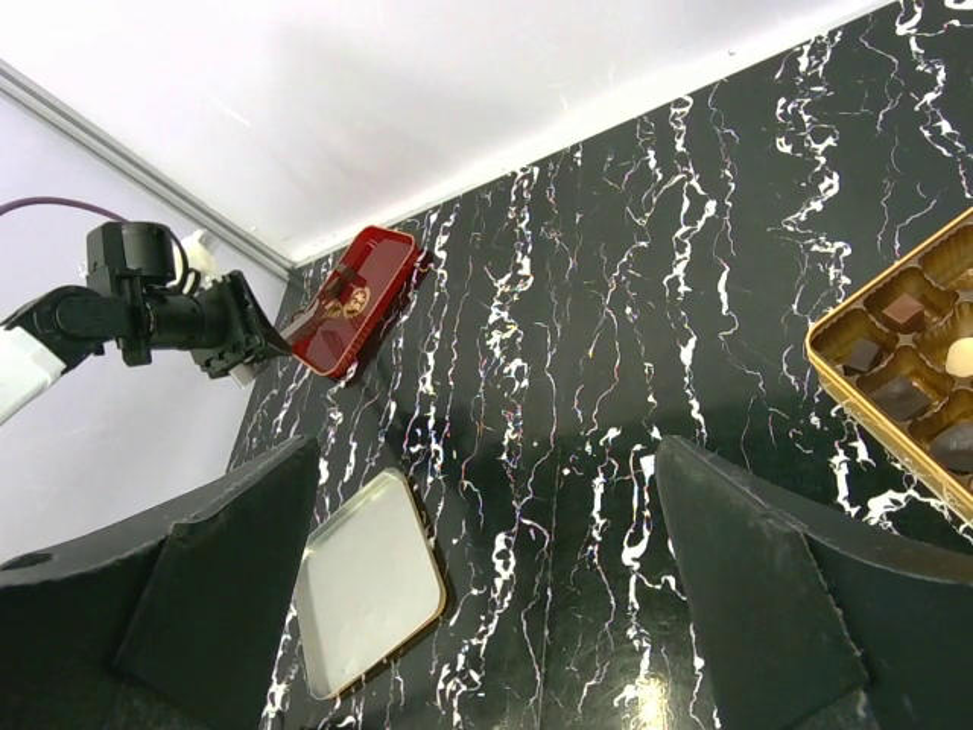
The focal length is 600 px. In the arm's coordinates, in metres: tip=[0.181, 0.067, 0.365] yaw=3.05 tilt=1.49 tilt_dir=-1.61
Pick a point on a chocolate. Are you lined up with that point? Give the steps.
Chocolate: pixel (900, 399)
Where the gripper would land, going straight down: (802, 648)
Offset right in the image ≈ 0.109 m
Offset up in the image ≈ 0.136 m
Image right, in the arm's axes = (cos(yaw), sin(yaw)) = (cos(3.05), sin(3.05)) = (-0.996, 0.091)
Image up, in the arm's axes = (-sin(yaw), cos(yaw)) = (-0.091, -0.996)
Move = offset right · image right + offset up · image up = 0.109 · (-0.996, 0.091) + 0.136 · (-0.091, -0.996) = (-0.121, -0.126) m
New position = tip + move = (0.181, 0.067) + (-0.121, -0.126) = (0.060, -0.059) m
Length of the move = √((-0.121)² + (-0.126)²) = 0.175 m
Lined up (within 0.02 m)? 0.175 ≥ 0.02, so no
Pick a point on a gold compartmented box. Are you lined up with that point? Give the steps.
Gold compartmented box: pixel (876, 345)
Where the gripper would land, going straight down: (802, 648)
Offset right in the image ≈ 0.109 m
Offset up in the image ≈ 0.181 m
Image right, in the arm's axes = (cos(yaw), sin(yaw)) = (cos(3.05), sin(3.05)) = (-0.996, 0.091)
Image up, in the arm's axes = (-sin(yaw), cos(yaw)) = (-0.091, -0.996)
Move = offset right · image right + offset up · image up = 0.109 · (-0.996, 0.091) + 0.181 · (-0.091, -0.996) = (-0.125, -0.170) m
New position = tip + move = (0.181, 0.067) + (-0.125, -0.170) = (0.056, -0.103) m
Length of the move = √((-0.125)² + (-0.170)²) = 0.211 m
Lined up (within 0.02 m)? 0.211 ≥ 0.02, so no
